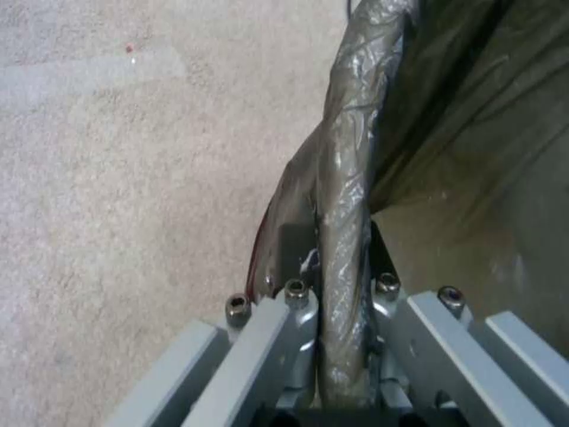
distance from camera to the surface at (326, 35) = 52.1 cm
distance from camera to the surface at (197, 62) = 43.3 cm
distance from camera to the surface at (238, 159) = 39.5 cm
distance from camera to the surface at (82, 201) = 32.8 cm
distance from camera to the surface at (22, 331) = 28.1 cm
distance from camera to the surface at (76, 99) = 36.9 cm
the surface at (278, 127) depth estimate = 43.5 cm
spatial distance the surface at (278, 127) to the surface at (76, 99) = 26.7 cm
